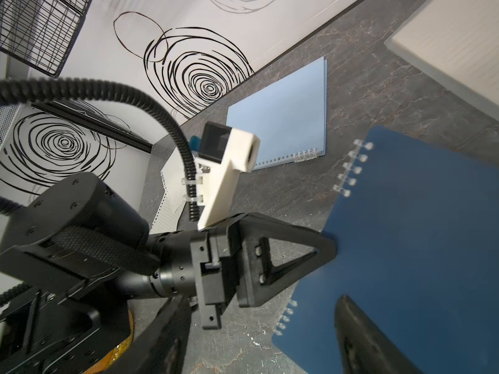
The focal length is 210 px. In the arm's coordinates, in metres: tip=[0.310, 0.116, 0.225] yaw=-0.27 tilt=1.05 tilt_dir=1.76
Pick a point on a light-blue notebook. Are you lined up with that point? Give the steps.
Light-blue notebook: at (282, 113)
Spot straight below the gripper: (371, 295)
Error right in the image: about -0.106 m
Error up in the image: about 0.307 m
Image right, in the arm's axes = (cos(yaw), sin(yaw)) = (cos(-0.27), sin(-0.27)) = (0.964, -0.267)
Image up, in the arm's axes = (-sin(yaw), cos(yaw)) = (0.267, 0.964)
Move = error right * image right + error up * image up = -0.106 * (0.964, -0.267) + 0.307 * (0.267, 0.964) = (-0.020, 0.324) m
New position = tip + move = (0.310, 0.116) + (-0.020, 0.324) = (0.290, 0.440) m
Length of the move = sqrt((-0.020)^2 + 0.324^2) = 0.325 m
Lined up (within 0.02 m)? 0.325 >= 0.02, so no
